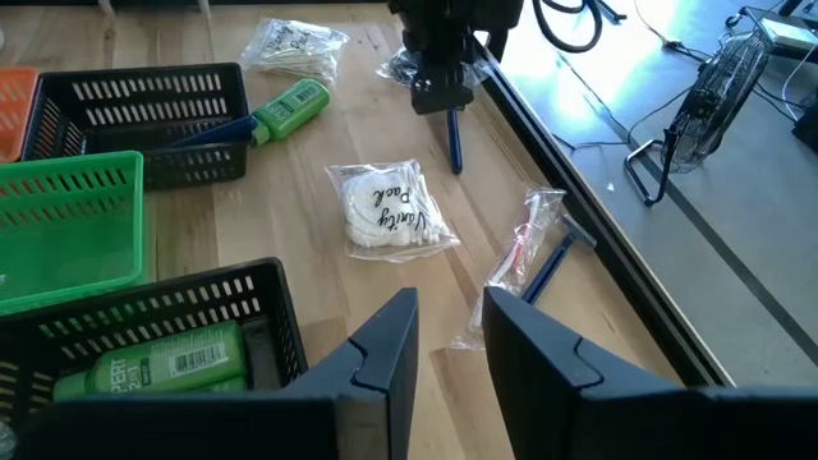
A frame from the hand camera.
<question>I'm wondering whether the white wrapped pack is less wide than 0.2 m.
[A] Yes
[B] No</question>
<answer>A</answer>
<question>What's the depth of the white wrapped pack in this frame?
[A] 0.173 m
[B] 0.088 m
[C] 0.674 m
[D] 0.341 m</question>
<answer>D</answer>
